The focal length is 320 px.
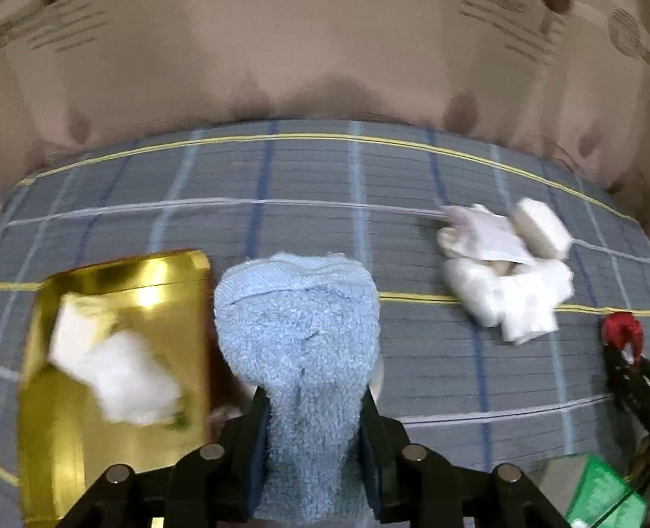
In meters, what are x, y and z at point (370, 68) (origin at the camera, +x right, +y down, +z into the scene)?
(0.057, -0.243, 0.334)

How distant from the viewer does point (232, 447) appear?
71mm

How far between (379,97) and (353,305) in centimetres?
34.7

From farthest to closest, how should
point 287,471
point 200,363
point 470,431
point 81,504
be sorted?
point 470,431 → point 200,363 → point 287,471 → point 81,504

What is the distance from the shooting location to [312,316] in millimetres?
117

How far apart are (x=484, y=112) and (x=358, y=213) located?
256mm

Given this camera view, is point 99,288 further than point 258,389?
Yes

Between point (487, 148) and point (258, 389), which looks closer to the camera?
point (258, 389)

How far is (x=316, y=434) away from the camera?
3.68 inches

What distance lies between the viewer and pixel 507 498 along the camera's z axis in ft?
0.158

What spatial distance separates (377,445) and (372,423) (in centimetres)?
1.1

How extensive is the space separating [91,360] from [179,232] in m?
0.162

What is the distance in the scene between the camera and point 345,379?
10.4 centimetres

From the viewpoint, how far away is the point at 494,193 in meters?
0.372

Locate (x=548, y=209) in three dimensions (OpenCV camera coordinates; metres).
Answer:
(0.232, -0.065, 0.268)

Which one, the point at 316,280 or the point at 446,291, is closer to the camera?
the point at 316,280

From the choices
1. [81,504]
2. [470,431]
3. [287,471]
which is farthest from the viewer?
[470,431]

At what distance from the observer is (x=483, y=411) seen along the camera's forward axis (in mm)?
221

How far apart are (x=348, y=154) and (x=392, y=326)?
8.66 inches

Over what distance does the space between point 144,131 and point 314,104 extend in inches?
9.74

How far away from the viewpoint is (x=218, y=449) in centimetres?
6.9

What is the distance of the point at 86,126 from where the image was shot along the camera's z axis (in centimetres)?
35.4

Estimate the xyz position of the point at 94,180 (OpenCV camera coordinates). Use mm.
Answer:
(-317, -130, 349)
